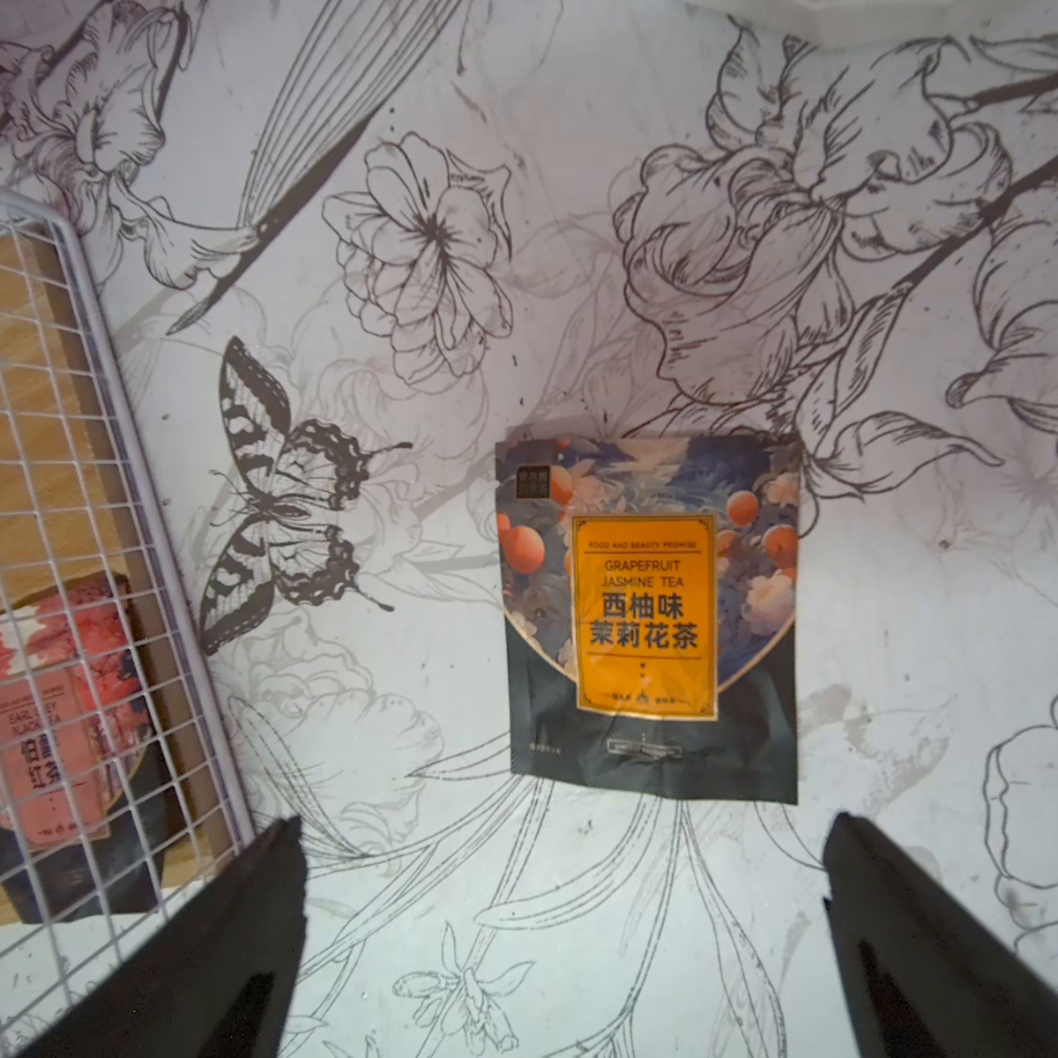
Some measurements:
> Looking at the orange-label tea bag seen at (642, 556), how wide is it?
The orange-label tea bag seen at (642, 556) has a width of 37 mm.
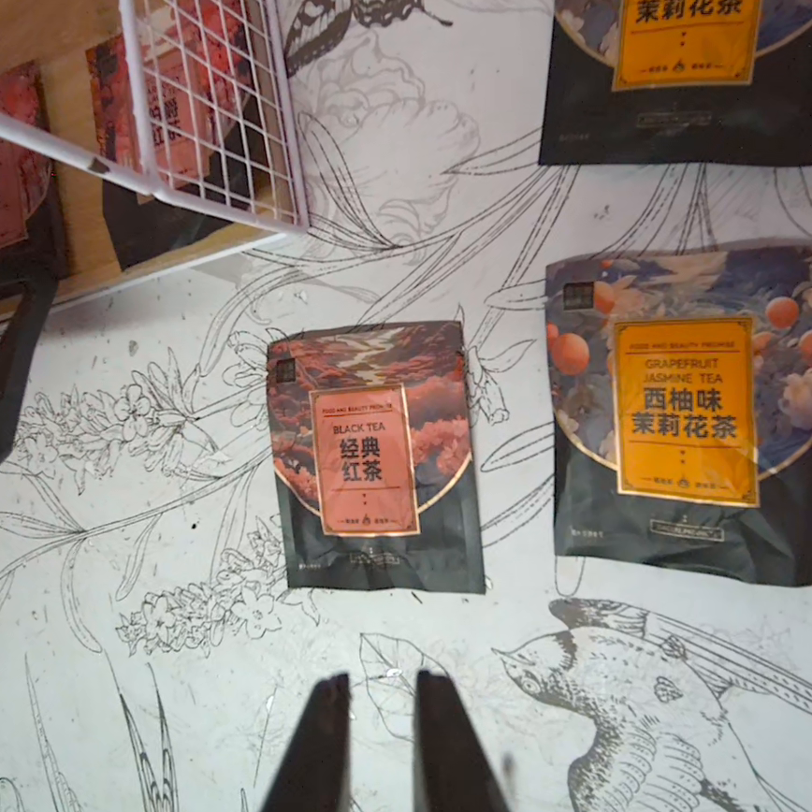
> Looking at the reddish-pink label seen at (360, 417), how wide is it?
The reddish-pink label seen at (360, 417) has a width of 36 mm.
